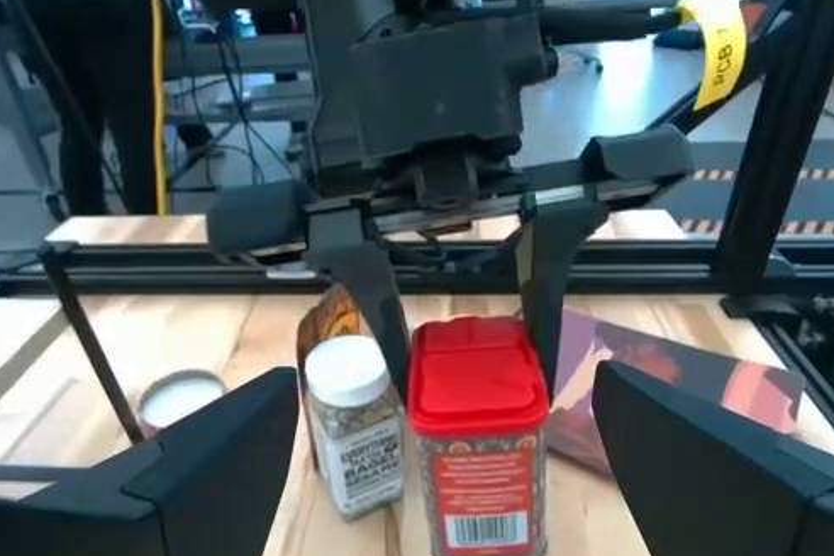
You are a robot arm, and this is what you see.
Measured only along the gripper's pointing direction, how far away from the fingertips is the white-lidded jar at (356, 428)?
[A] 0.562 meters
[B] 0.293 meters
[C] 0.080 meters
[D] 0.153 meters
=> [D] 0.153 meters
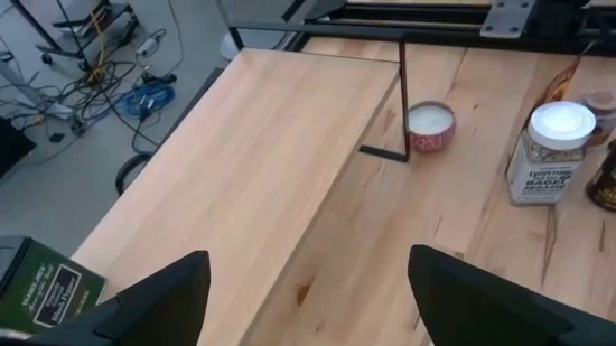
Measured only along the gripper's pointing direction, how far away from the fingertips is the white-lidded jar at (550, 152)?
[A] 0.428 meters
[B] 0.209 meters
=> [B] 0.209 meters
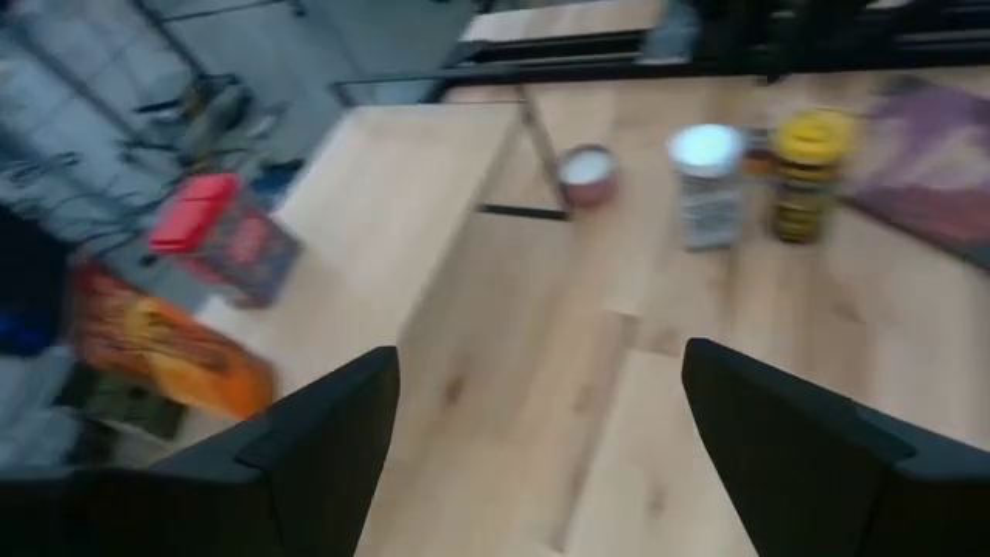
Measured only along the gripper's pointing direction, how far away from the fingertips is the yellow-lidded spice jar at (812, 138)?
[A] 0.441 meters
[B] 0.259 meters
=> [B] 0.259 meters
